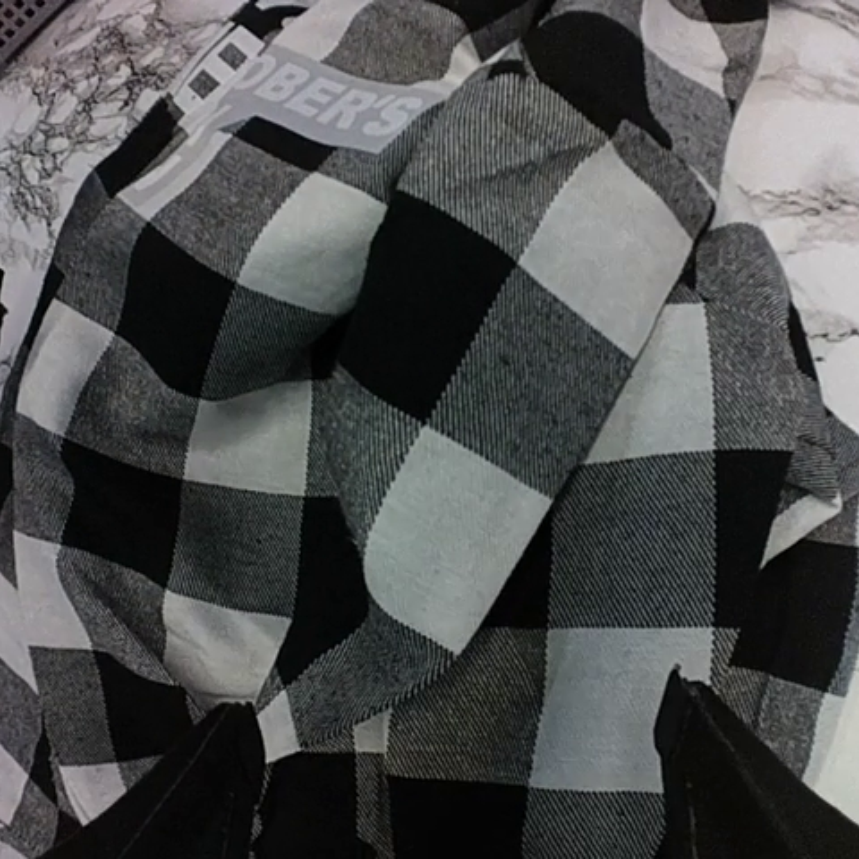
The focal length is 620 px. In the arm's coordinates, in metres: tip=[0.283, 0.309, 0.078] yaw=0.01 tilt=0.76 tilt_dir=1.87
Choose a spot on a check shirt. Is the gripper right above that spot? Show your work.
Check shirt: pixel (416, 430)
Where the gripper would land: (500, 687)
Offset right in the picture ≈ -0.009 m
Offset up in the picture ≈ 0.057 m
Picture right, in the arm's axes = (cos(yaw), sin(yaw)) = (cos(0.01), sin(0.01)) = (1.000, 0.010)
Picture up, in the arm's axes = (-sin(yaw), cos(yaw)) = (-0.010, 1.000)
Move = offset right × picture right + offset up × picture up = -0.009 × (1.000, 0.010) + 0.057 × (-0.010, 1.000) = (-0.010, 0.057) m
Target = tip + move = (0.283, 0.309) + (-0.010, 0.057) = (0.273, 0.366) m
Distance to move = √((-0.010)² + 0.057²) = 0.058 m
Lined up (within 0.02 m)? 0.058 ≥ 0.02, so no
